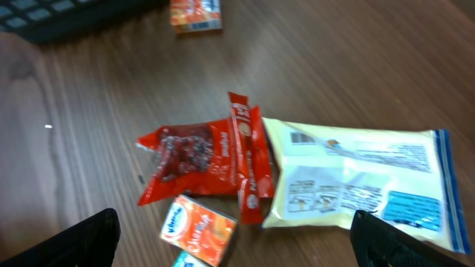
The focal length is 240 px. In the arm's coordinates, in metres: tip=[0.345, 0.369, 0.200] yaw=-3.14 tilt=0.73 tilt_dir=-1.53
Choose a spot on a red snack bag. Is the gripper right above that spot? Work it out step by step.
Red snack bag: at (249, 206)
Where the gripper would land: (240, 213)
Gap right in the picture ≈ 0.009 m
Gap up in the picture ≈ 0.007 m
Picture right, in the arm's axes = (cos(yaw), sin(yaw)) = (cos(-3.14), sin(-3.14)) = (-1.000, -0.002)
Picture up, in the arm's axes = (-sin(yaw), cos(yaw)) = (0.002, -1.000)
Move = gap right · picture right + gap up · picture up = 0.009 · (-1.000, -0.002) + 0.007 · (0.002, -1.000) = (-0.009, -0.007) m
New position = tip + move = (0.345, 0.369) + (-0.009, -0.007) = (0.336, 0.362) m
Length of the move = √((-0.009)² + (-0.007)²) = 0.011 m
Lined up (within 0.02 m)? 0.011 < 0.02, so yes
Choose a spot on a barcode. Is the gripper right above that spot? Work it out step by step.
Barcode: at (299, 138)
Where the gripper would land: (240, 213)
Gap right in the picture ≈ 0.065 m
Gap up in the picture ≈ 0.082 m
Picture right, in the arm's axes = (cos(yaw), sin(yaw)) = (cos(-3.14), sin(-3.14)) = (-1.000, -0.002)
Picture up, in the arm's axes = (-sin(yaw), cos(yaw)) = (0.002, -1.000)
Move = gap right · picture right + gap up · picture up = 0.065 · (-1.000, -0.002) + 0.082 · (0.002, -1.000) = (-0.065, -0.082) m
New position = tip + move = (0.345, 0.369) + (-0.065, -0.082) = (0.280, 0.287) m
Length of the move = √((-0.065)² + (-0.082)²) = 0.105 m
Lined up (within 0.02 m)? 0.105 ≥ 0.02, so no
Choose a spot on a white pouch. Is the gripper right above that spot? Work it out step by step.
White pouch: at (380, 171)
Where the gripper would land: (240, 213)
Gap right in the picture ≈ 0.153 m
Gap up in the picture ≈ 0.045 m
Picture right, in the arm's axes = (cos(yaw), sin(yaw)) = (cos(-3.14), sin(-3.14)) = (-1.000, -0.002)
Picture up, in the arm's axes = (-sin(yaw), cos(yaw)) = (0.002, -1.000)
Move = gap right · picture right + gap up · picture up = 0.153 · (-1.000, -0.002) + 0.045 · (0.002, -1.000) = (-0.153, -0.045) m
New position = tip + move = (0.345, 0.369) + (-0.153, -0.045) = (0.192, 0.324) m
Length of the move = √((-0.153)² + (-0.045)²) = 0.159 m
Lined up (within 0.02 m)? 0.159 ≥ 0.02, so no
